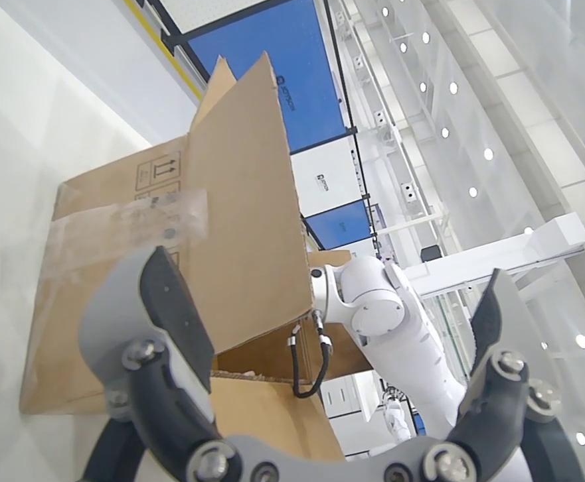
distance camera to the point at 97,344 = 8.4cm
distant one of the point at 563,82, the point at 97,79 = the point at 563,82
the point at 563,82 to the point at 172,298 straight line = 585.7cm
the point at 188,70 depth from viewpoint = 251.4cm
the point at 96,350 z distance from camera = 8.4cm
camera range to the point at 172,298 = 10.2cm
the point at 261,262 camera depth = 21.5cm
